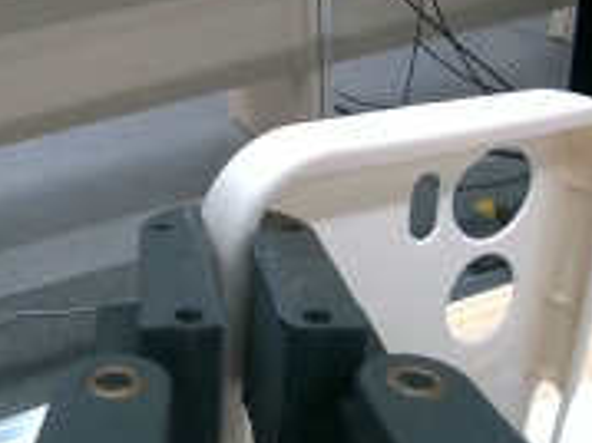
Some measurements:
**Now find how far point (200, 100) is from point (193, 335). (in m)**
2.43 meters or so.

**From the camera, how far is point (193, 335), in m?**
The camera is 0.07 meters from point (193, 335).

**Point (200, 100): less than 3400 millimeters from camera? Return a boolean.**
true

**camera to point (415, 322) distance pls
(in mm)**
119 millimeters or so.

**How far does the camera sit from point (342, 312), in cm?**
It's about 7 centimeters away.

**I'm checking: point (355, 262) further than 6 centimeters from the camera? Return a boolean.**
true

